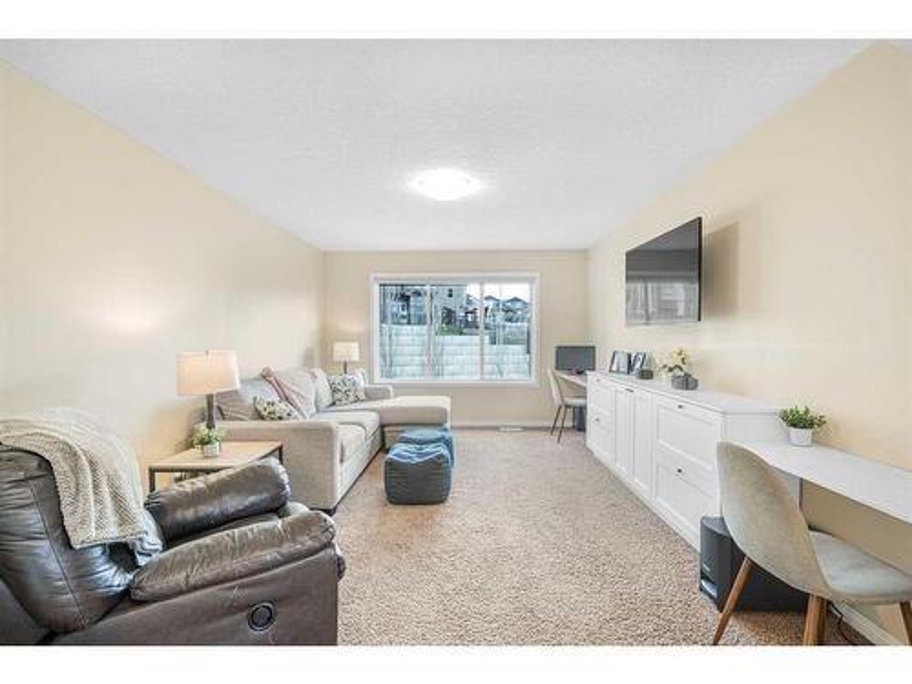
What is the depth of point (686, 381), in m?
2.936
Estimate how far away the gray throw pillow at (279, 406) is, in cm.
329.9
